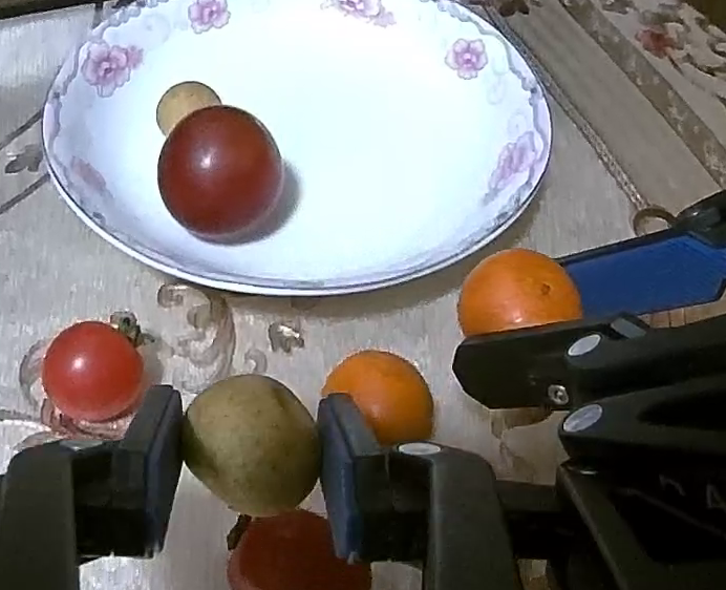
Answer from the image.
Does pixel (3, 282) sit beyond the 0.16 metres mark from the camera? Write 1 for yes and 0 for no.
1

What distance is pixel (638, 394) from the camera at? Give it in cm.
11.7 centimetres

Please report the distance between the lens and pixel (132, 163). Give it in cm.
26.7 centimetres

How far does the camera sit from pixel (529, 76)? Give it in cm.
27.8 centimetres

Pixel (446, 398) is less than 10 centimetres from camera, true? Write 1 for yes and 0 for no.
0

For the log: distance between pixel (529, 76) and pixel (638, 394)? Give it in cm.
18.7 centimetres

